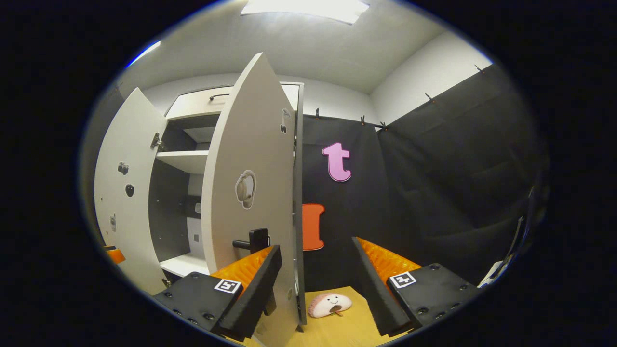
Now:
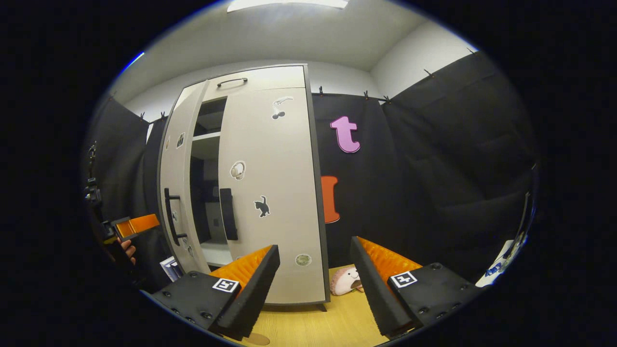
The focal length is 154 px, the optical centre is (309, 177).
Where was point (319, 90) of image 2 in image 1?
[315, 113]
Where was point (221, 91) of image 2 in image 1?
[212, 105]
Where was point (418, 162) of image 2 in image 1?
[410, 193]
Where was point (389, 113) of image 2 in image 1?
[384, 141]
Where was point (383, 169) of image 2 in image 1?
[373, 199]
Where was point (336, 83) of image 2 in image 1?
[333, 105]
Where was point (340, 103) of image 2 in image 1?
[334, 128]
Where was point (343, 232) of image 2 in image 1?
[325, 260]
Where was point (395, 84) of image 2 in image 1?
[393, 109]
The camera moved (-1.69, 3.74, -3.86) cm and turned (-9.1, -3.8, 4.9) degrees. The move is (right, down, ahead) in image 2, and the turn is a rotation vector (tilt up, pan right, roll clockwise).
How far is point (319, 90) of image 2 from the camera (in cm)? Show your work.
Same point in image 1: (315, 113)
Lens distortion: too large to triangulate
Estimated depth ≈ 114.3 cm
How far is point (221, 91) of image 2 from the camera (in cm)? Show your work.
Same point in image 1: (212, 105)
Lens distortion: too large to triangulate
Estimated depth ≈ 43.9 cm
